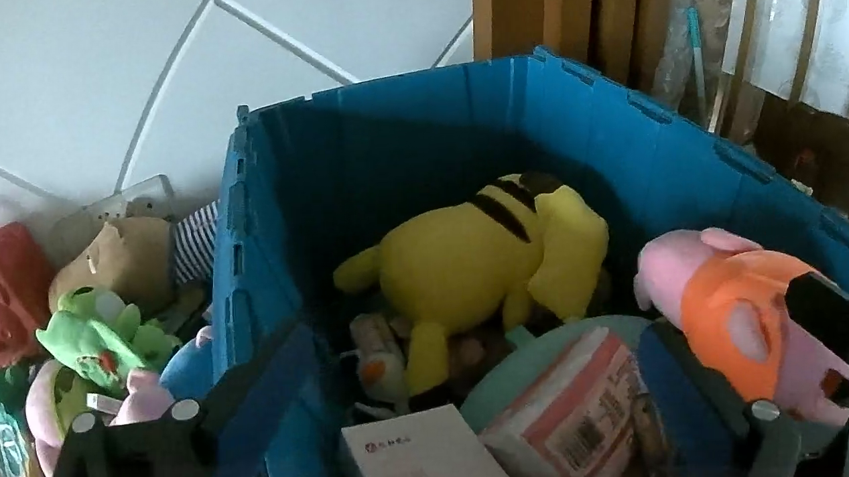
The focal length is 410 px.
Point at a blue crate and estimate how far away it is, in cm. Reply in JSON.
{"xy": [321, 175], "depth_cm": 48.6}
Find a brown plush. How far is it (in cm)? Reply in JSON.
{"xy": [124, 260], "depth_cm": 43.1}
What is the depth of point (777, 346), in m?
0.143
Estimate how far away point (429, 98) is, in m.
0.504
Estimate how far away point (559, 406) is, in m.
0.204
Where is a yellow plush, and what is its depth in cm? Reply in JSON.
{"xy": [518, 244], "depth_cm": 39.7}
